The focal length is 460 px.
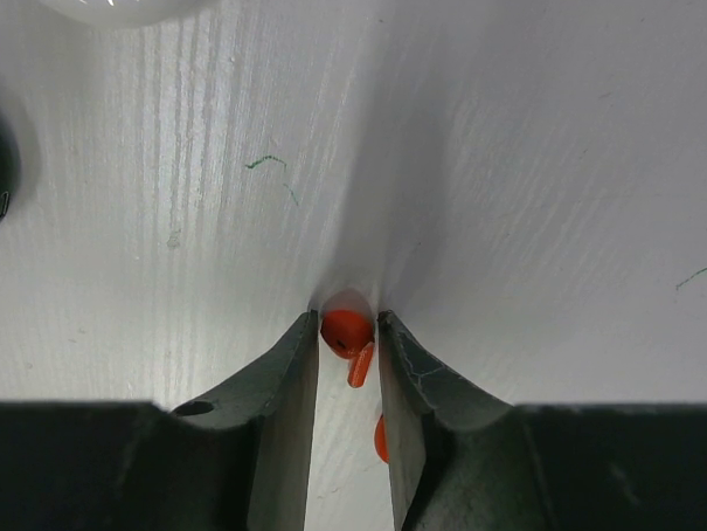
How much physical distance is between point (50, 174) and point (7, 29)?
1.41 inches

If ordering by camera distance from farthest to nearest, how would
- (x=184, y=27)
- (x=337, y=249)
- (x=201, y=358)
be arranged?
(x=201, y=358), (x=337, y=249), (x=184, y=27)

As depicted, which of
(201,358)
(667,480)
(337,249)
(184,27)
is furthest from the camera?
(201,358)

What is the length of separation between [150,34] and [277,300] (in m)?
0.080

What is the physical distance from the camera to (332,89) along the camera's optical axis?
114 millimetres

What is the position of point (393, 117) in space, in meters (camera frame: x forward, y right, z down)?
(0.117, 0.010, -0.038)

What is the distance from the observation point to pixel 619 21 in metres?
0.105

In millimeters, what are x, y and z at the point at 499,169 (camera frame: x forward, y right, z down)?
(124, 40, -26)

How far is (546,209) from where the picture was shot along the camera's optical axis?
0.424 ft

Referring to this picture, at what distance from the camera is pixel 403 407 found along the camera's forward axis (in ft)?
0.280

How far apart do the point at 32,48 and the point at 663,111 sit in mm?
157

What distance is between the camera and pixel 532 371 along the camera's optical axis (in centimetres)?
16.0

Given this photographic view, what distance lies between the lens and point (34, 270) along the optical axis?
142mm

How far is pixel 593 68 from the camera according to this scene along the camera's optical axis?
0.362ft

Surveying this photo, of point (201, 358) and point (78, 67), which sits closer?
point (78, 67)

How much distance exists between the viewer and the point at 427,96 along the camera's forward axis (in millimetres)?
114

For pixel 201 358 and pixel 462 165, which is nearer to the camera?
pixel 462 165

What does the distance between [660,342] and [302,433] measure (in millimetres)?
128

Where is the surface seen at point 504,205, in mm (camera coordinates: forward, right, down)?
(129, 43, -17)

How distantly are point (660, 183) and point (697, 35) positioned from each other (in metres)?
0.036

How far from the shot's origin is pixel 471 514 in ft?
0.168

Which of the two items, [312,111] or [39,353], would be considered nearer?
[312,111]
